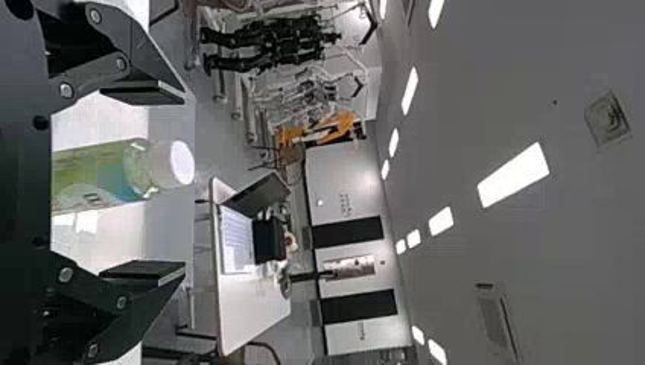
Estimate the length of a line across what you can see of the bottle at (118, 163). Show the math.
Actual span ≈ 5.2 cm
Endpoints: (115, 141), (126, 203)
Apparent span = √((126 - 115)² + (203 - 141)²) = 63 px
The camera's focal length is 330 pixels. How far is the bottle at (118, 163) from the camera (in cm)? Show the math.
Distance from the camera = focal length × actual span / apparent span = 330 × 5.2 / 63 = 27.2 cm
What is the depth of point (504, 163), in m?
3.029
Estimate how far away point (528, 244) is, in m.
2.814
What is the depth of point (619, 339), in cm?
200.6
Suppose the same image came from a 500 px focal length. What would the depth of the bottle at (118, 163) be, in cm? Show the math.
Distance from the camera = focal length × actual span / apparent span = 500 × 5.2 / 63 = 41.3 cm
